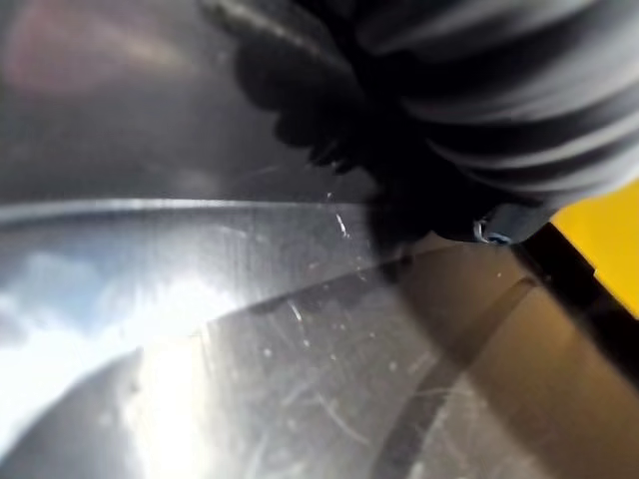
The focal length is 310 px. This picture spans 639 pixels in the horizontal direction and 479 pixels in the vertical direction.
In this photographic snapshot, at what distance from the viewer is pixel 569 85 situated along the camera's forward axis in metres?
0.073

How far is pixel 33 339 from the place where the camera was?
0.178 ft

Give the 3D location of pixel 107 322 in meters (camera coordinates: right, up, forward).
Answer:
(-0.044, -0.013, 0.062)

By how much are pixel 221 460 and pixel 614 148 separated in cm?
12.2

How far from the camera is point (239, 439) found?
0.066 meters

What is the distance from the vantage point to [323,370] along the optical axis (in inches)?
3.30

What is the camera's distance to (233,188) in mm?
92

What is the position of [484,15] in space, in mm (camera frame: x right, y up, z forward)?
(34, 52, 67)

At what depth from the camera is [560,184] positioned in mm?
80

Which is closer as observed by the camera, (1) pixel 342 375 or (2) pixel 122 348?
(2) pixel 122 348

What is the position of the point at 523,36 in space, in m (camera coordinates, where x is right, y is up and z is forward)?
(0.043, 0.048, 0.068)

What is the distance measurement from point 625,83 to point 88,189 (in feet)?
0.424

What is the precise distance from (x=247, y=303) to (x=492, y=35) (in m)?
0.086

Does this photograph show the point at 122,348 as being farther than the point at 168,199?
No

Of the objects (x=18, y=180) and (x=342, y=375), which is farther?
(x=342, y=375)

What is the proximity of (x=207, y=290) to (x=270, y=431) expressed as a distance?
0.118 feet

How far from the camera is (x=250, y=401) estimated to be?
0.069 m

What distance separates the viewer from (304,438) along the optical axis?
2.86 inches

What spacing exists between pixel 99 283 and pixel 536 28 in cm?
10.6

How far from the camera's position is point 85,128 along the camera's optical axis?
2.57 inches
